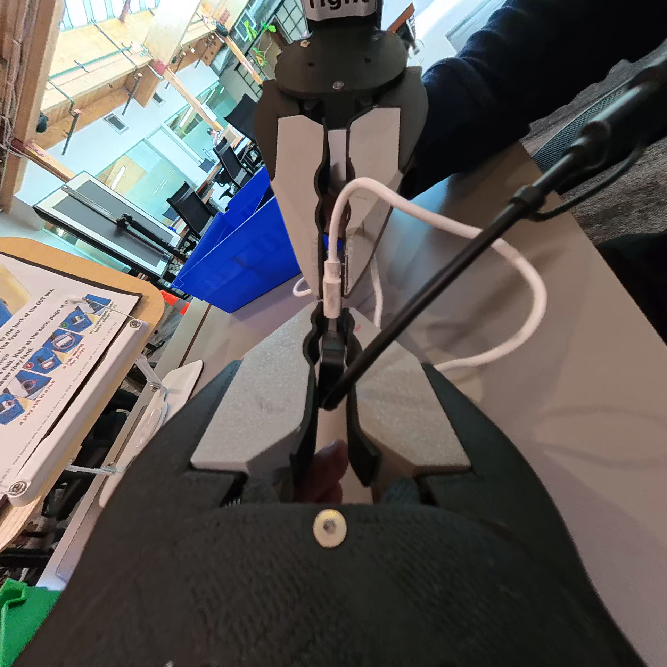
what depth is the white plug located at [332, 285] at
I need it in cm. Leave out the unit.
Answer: 11.8
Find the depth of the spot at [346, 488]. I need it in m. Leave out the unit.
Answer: 0.182
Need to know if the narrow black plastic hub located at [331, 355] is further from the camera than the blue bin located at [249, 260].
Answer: No
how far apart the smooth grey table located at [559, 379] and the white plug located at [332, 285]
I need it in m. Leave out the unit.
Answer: 0.122
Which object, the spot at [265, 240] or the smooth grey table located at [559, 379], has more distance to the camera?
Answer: spot at [265, 240]
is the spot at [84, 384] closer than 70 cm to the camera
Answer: Yes
